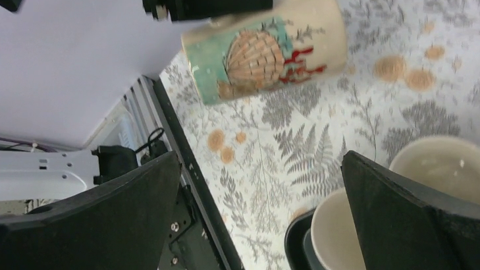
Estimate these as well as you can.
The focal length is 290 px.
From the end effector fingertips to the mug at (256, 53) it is 5 in.
